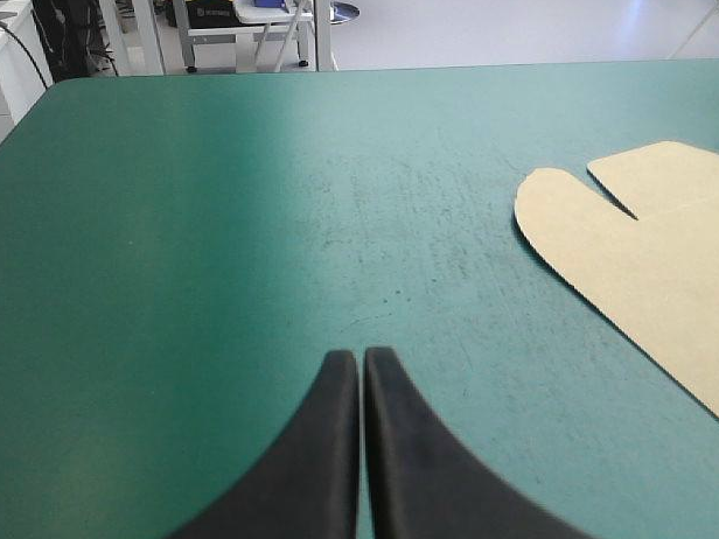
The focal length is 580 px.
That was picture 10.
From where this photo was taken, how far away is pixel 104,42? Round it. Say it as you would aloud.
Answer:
Two hundred fifteen centimetres.
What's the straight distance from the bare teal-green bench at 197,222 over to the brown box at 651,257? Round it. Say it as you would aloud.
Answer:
Thirty-six centimetres.
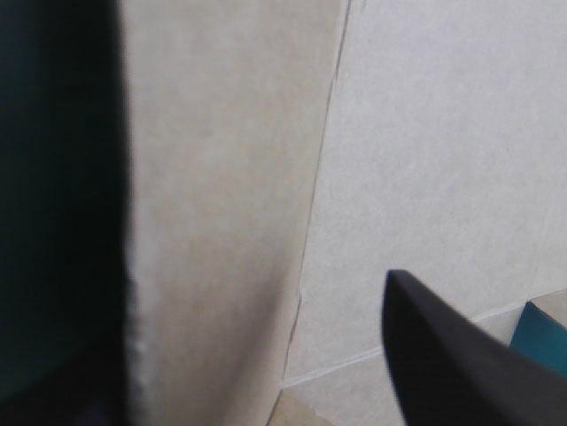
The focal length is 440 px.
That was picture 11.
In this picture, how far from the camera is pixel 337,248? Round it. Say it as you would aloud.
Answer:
Eighteen centimetres.
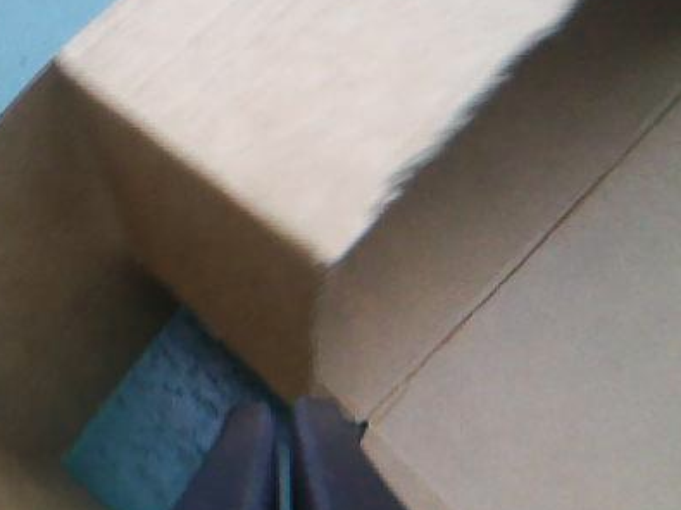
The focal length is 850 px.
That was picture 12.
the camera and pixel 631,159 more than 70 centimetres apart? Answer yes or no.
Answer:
No.
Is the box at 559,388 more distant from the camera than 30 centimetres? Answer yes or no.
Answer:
Yes.
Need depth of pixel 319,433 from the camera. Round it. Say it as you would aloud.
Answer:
Eleven centimetres.
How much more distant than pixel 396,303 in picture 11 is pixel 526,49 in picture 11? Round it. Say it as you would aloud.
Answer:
Nine centimetres.
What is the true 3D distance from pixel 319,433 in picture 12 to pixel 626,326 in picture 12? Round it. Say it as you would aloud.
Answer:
Thirty-one centimetres.
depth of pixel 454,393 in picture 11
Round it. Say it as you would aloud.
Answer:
Eight centimetres.
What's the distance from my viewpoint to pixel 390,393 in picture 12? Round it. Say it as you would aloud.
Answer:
Thirty-seven centimetres.
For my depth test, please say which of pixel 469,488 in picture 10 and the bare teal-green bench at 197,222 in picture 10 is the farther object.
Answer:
The bare teal-green bench at 197,222 in picture 10.
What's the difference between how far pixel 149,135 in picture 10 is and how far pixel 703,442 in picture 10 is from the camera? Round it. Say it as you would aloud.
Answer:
Twenty-seven centimetres.
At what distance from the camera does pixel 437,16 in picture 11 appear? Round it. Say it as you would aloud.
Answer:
Sixteen centimetres.
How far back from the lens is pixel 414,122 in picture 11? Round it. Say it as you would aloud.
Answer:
Eighteen centimetres.
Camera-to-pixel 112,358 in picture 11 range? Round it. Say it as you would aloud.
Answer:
Eight centimetres.
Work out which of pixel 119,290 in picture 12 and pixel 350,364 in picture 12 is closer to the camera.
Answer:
Pixel 119,290 in picture 12.
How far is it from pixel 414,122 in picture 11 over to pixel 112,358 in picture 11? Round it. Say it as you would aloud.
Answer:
Fourteen centimetres.
